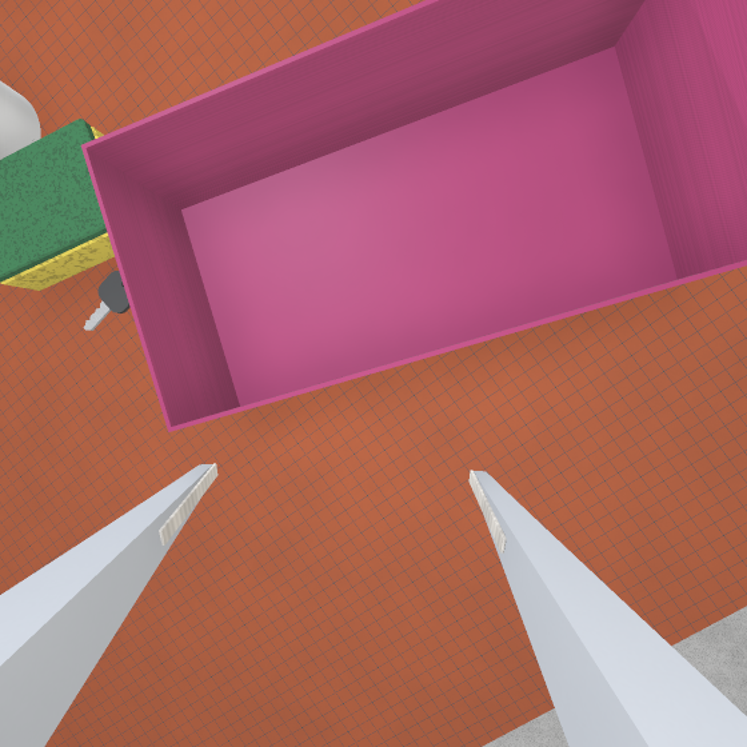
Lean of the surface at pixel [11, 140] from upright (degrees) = 0
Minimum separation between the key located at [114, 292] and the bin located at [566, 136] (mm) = 50
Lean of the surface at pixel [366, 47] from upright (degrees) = 0
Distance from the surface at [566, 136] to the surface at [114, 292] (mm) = 331
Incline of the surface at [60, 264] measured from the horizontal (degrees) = 89
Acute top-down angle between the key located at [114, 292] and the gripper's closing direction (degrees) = 45
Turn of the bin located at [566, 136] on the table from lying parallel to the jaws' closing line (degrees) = 18
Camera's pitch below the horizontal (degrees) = 83
